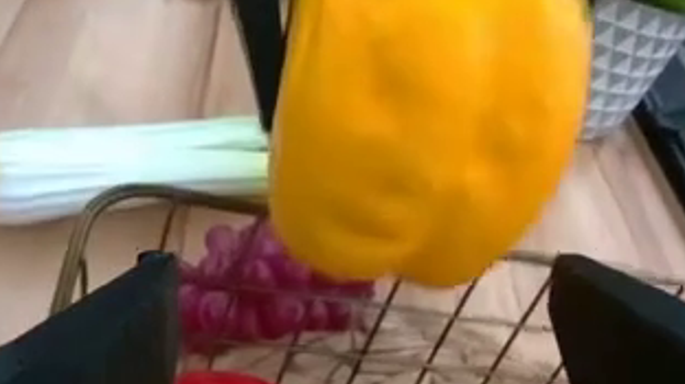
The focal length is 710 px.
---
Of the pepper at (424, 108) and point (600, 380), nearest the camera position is point (600, 380).
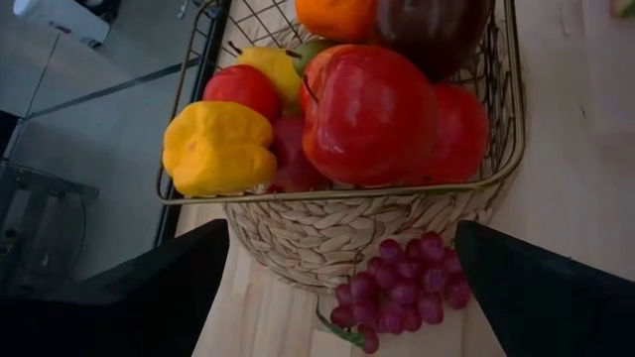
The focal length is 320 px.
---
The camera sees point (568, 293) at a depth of 6.5 centimetres.
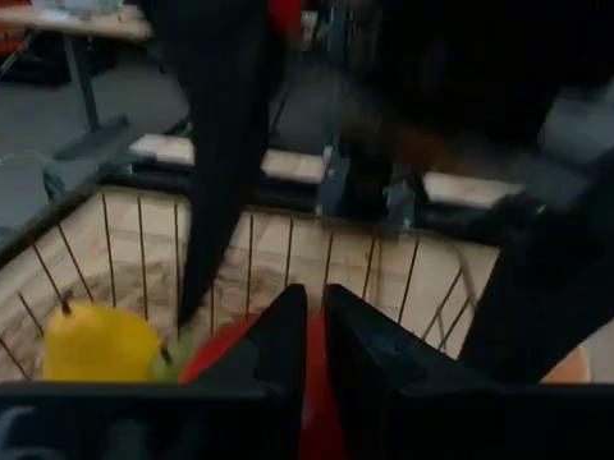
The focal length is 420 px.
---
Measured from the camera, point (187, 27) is 10.4 centimetres away.
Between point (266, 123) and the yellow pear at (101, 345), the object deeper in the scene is the yellow pear at (101, 345).
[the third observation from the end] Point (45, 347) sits 7.3 centimetres from the camera.
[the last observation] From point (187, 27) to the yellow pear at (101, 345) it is 21.5 centimetres.
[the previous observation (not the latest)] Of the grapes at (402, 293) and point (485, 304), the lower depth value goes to point (485, 304).
